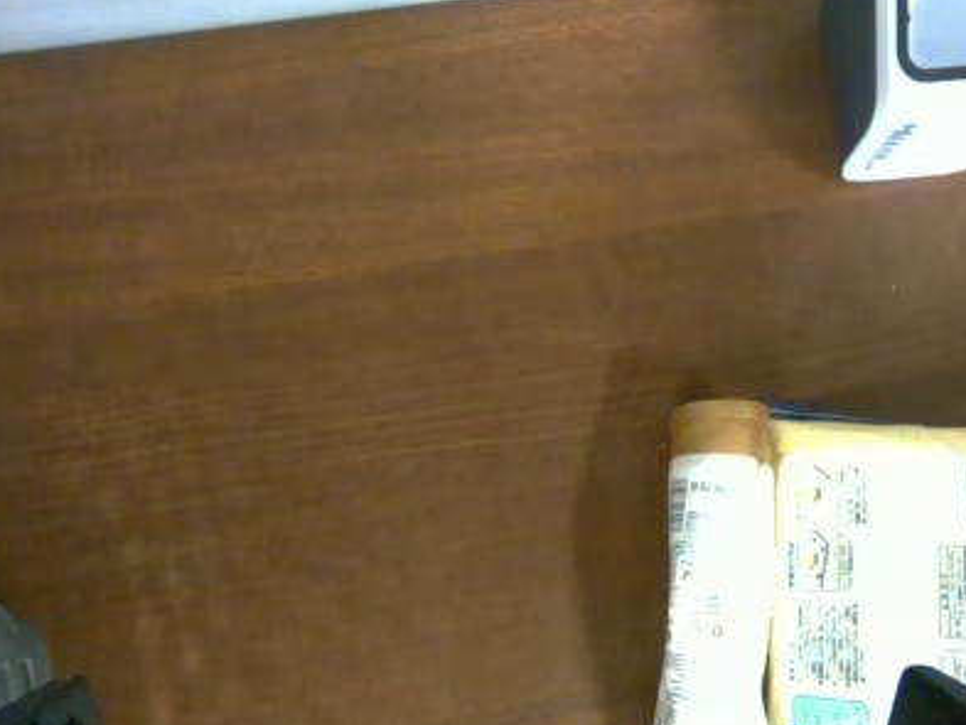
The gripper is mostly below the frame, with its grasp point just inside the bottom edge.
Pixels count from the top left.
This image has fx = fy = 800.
(1) how far do the fingers have to go forward to get to the tan cap
Solution: That'd be 264 mm.
(2) Relative to the gripper, how far over to the left or right is the tan cap?
Solution: Best guess: 103 mm right.
